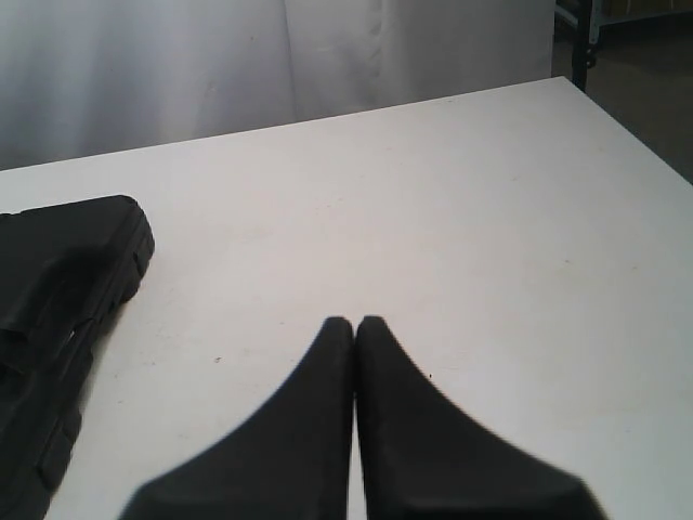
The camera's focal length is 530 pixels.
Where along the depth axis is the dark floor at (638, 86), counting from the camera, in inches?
85.6
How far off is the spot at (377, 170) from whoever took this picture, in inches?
21.7
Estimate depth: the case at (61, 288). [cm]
39.6
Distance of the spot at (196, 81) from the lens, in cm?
80.0
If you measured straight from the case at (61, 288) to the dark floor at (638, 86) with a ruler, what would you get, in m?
2.349
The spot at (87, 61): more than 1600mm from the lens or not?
no
